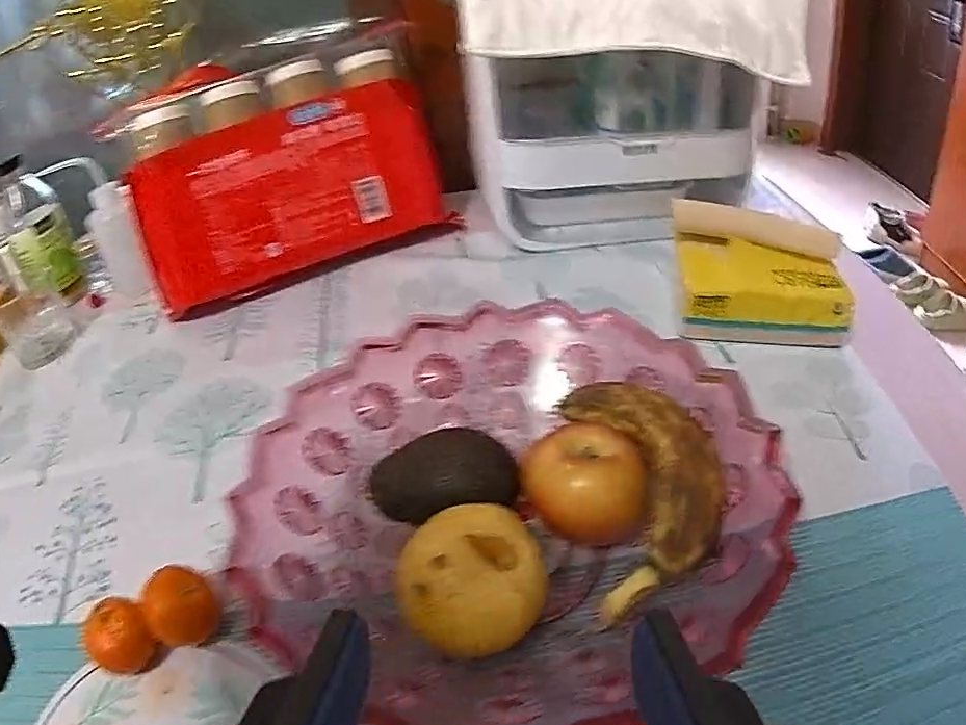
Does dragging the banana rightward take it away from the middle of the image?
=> yes
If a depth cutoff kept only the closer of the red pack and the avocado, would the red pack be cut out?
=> yes
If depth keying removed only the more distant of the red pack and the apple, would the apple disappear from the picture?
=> no
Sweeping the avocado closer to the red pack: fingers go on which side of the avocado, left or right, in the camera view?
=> right
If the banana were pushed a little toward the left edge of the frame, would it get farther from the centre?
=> no
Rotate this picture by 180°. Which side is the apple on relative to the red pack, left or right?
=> left
